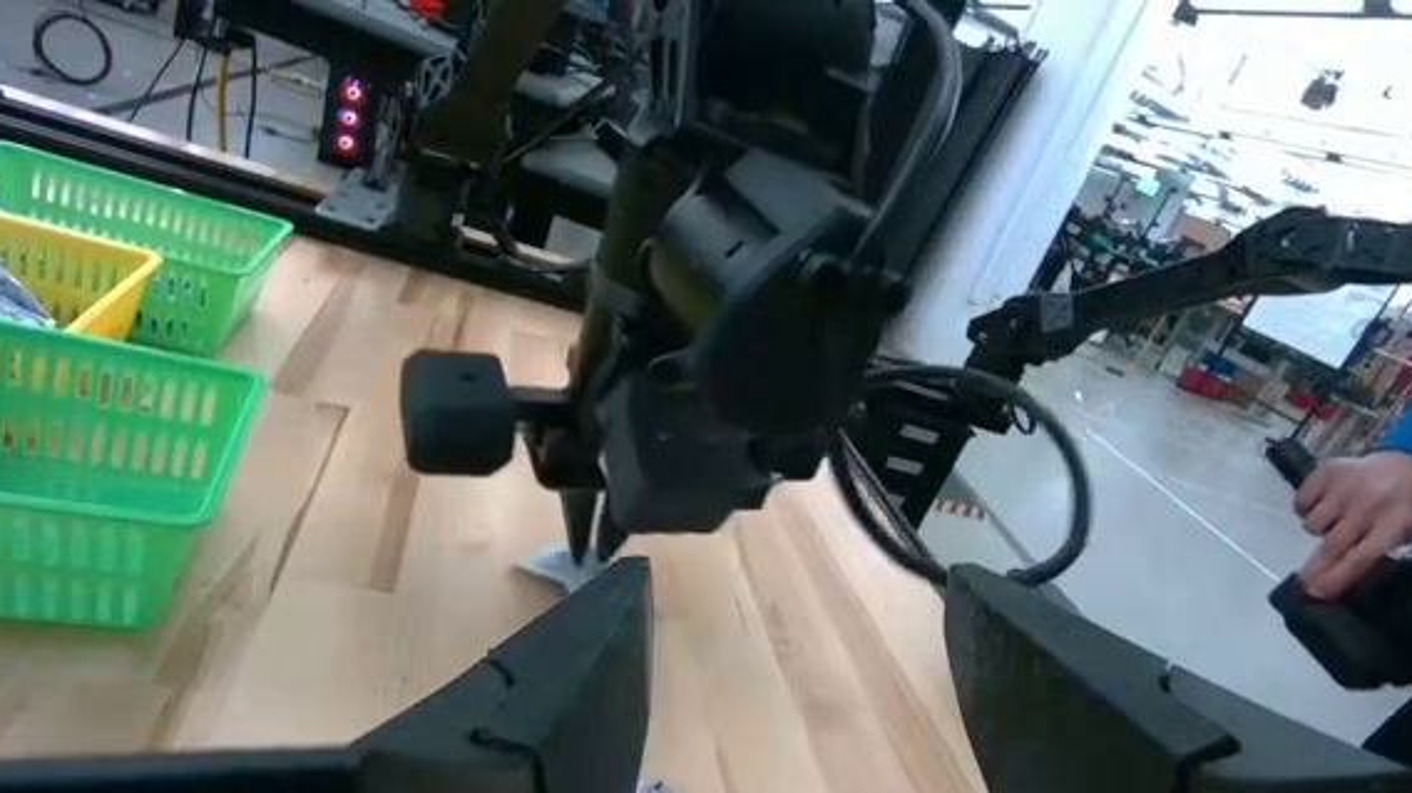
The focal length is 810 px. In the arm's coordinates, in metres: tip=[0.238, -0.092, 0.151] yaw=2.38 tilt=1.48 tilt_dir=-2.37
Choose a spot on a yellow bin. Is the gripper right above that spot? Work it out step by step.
Yellow bin: at (85, 274)
Where the gripper would land: below the picture
Error right in the picture ≈ -0.301 m
Error up in the picture ≈ 0.301 m
Picture right, in the arm's axes = (cos(yaw), sin(yaw)) = (cos(2.38), sin(2.38)) = (-0.724, 0.690)
Picture up, in the arm's axes = (-sin(yaw), cos(yaw)) = (-0.690, -0.724)
Move = error right × picture right + error up × picture up = -0.301 × (-0.724, 0.690) + 0.301 × (-0.690, -0.724) = (0.010, -0.426) m
New position = tip + move = (0.238, -0.092) + (0.010, -0.426) = (0.248, -0.518) m
Distance to move = √(0.010² + (-0.426)²) = 0.426 m
Lined up (within 0.02 m)? 0.426 ≥ 0.02, so no
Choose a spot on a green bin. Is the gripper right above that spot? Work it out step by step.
Green bin: at (90, 426)
Where the gripper would land: below the picture
Error right in the picture ≈ -0.229 m
Error up in the picture ≈ 0.201 m
Picture right, in the arm's axes = (cos(yaw), sin(yaw)) = (cos(2.38), sin(2.38)) = (-0.724, 0.690)
Picture up, in the arm's axes = (-sin(yaw), cos(yaw)) = (-0.690, -0.724)
Move = error right × picture right + error up × picture up = -0.229 × (-0.724, 0.690) + 0.201 × (-0.690, -0.724) = (0.027, -0.304) m
New position = tip + move = (0.238, -0.092) + (0.027, -0.304) = (0.265, -0.396) m
Distance to move = √(0.027² + (-0.304)²) = 0.305 m
Lined up (within 0.02 m)? 0.305 ≥ 0.02, so no
